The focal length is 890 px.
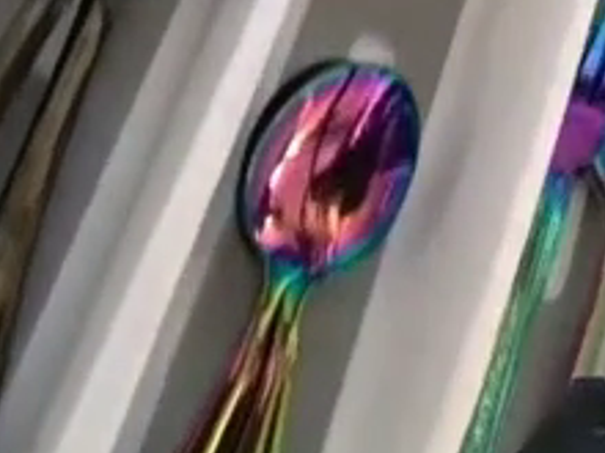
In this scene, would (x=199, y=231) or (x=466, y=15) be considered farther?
(x=466, y=15)

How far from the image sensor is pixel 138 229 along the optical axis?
174mm

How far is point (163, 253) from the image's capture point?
169mm

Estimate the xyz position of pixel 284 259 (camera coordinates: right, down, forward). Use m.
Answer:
(-0.003, 0.007, 0.184)

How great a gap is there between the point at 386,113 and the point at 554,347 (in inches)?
2.83

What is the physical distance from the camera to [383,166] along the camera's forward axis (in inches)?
7.40

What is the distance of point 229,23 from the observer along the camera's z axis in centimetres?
18.5

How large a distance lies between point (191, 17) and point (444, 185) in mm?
63

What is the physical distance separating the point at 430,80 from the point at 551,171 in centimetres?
3.7

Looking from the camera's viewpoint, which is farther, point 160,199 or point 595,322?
point 595,322

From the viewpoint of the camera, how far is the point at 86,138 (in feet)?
0.60

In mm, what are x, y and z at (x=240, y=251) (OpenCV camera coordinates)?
(-11, 5, 187)

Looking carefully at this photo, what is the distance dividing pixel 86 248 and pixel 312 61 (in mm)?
62

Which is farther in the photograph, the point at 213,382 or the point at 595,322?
the point at 595,322

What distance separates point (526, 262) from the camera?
0.21 metres

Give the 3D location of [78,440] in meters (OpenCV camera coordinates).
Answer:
(-0.036, 0.036, 0.159)

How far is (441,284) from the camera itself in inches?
7.59

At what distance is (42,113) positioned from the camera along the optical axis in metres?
0.18

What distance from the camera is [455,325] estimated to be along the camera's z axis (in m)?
0.19

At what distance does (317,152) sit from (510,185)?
4.3 centimetres

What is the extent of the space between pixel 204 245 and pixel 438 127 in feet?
0.20
